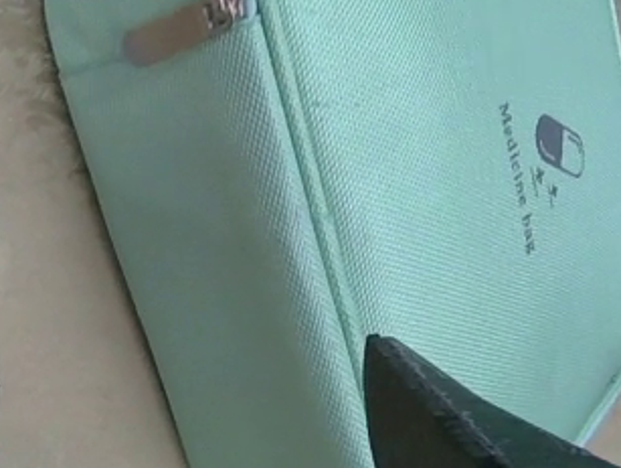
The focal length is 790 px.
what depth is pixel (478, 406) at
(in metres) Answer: 0.108m
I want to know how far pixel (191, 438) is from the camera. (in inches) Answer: 10.8in
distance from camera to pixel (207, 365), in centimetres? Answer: 24.9cm
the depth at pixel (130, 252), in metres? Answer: 0.249m
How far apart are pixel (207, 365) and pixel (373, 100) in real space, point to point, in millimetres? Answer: 98mm
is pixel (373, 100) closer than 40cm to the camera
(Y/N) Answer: Y
